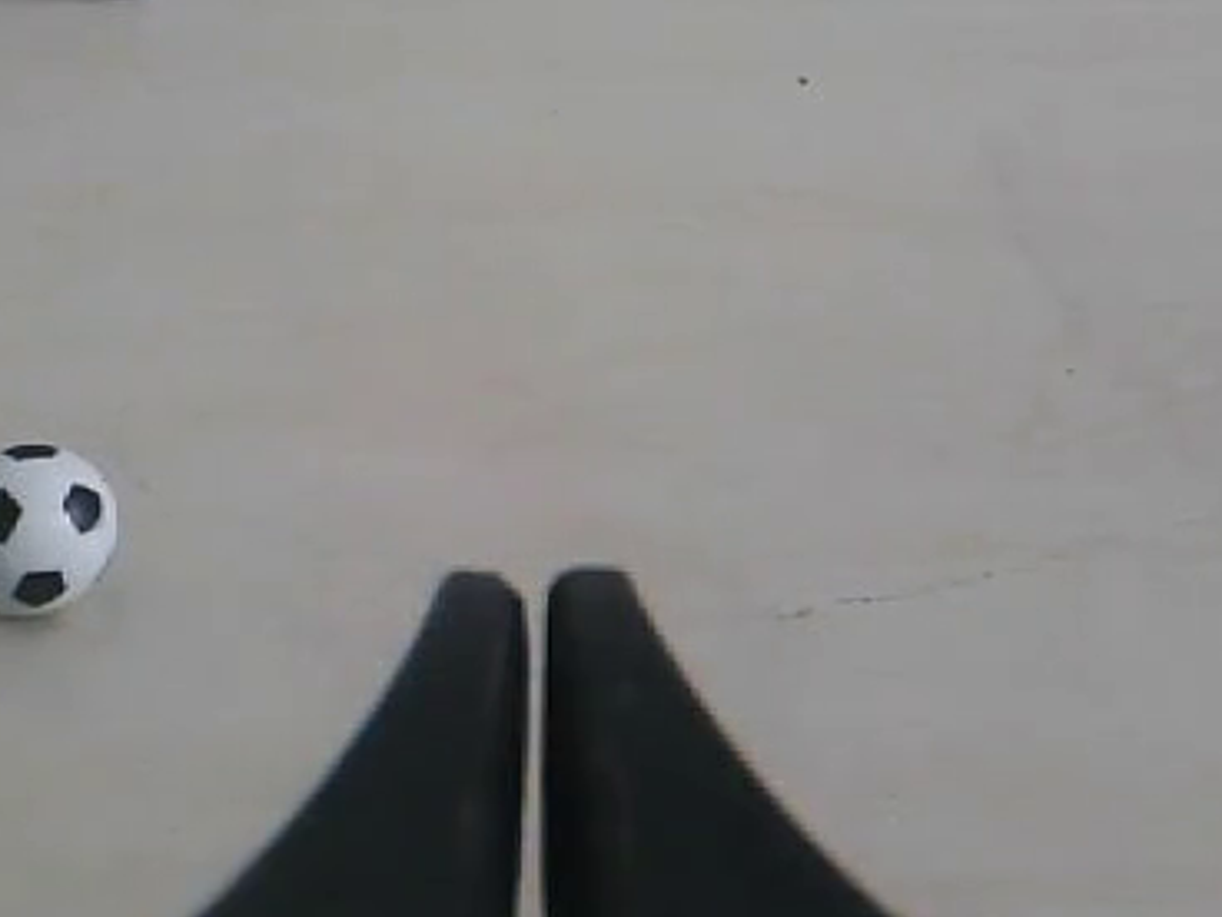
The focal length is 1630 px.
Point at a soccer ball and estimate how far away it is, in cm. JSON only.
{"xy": [31, 516], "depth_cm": 33.7}
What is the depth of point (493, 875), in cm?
7.8
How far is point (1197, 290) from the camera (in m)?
0.435
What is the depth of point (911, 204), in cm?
47.1
